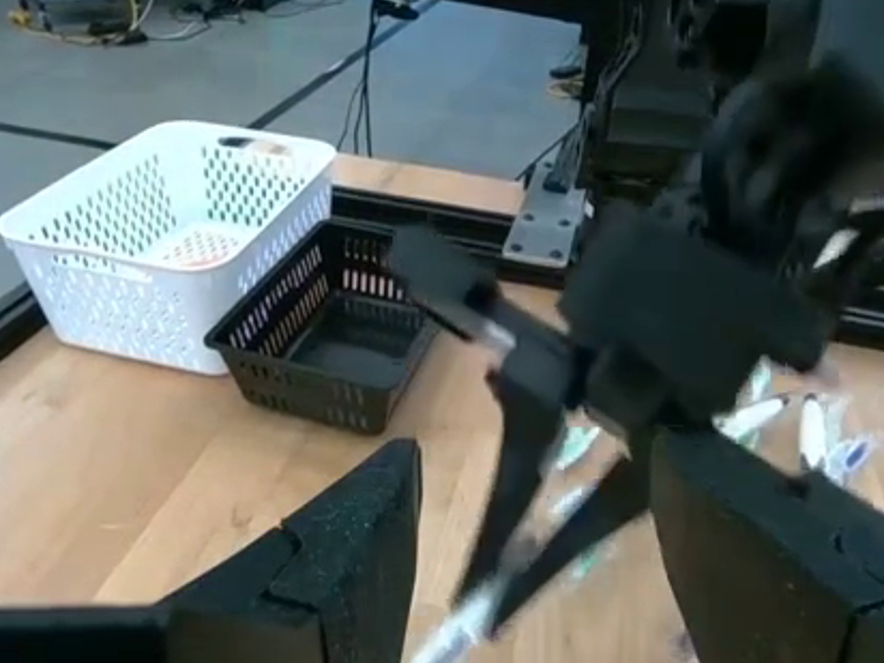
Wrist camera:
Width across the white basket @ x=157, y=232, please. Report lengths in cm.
15.4 cm

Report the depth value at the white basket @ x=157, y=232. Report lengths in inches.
21.0 in

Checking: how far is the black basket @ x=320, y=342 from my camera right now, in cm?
46.5 cm

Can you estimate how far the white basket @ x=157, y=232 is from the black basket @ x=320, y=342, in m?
0.178 m

